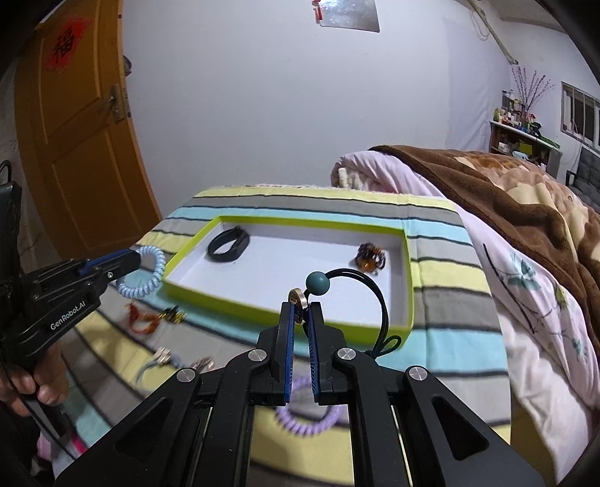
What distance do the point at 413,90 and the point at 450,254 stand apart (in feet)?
4.948

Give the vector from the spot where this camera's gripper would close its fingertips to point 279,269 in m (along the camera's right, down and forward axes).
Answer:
(-0.024, -0.015, 0.155)

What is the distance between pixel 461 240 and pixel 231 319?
337 mm

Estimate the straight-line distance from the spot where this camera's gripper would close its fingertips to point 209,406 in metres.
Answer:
0.077

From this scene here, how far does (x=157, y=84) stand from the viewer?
2.798 ft

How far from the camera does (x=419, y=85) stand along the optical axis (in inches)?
43.70

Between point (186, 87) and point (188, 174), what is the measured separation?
0.540m

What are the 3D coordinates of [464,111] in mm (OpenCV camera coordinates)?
(1357, -1149, 1255)

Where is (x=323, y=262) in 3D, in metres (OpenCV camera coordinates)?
(0.031, 0.014, 0.285)

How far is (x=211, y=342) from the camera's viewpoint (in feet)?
0.681

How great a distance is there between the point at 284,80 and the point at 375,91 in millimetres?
567

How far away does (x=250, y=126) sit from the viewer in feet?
3.757

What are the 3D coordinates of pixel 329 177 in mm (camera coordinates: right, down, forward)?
(197, -475, 1423)

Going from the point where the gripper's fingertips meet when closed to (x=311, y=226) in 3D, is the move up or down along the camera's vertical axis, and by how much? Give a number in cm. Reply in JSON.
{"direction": "up", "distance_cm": 7.1}

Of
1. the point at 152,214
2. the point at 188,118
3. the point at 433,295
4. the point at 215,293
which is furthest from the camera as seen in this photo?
the point at 188,118

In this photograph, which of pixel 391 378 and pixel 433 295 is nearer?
pixel 391 378

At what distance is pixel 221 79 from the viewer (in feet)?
3.092

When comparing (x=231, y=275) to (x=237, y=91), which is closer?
(x=231, y=275)

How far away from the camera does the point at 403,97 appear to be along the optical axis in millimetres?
1159

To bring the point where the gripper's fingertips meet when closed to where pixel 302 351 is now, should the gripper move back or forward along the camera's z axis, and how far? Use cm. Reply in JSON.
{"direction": "forward", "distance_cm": 6.5}

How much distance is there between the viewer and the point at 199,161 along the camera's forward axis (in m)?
1.201

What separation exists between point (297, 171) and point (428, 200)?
1.080 meters

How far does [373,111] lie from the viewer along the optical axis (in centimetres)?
120.0

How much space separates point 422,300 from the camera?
0.219 m

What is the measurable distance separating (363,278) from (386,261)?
0.153 meters

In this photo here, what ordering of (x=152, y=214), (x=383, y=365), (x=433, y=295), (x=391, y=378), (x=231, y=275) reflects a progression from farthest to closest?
(x=152, y=214) → (x=231, y=275) → (x=433, y=295) → (x=383, y=365) → (x=391, y=378)

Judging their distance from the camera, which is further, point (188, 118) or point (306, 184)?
point (306, 184)
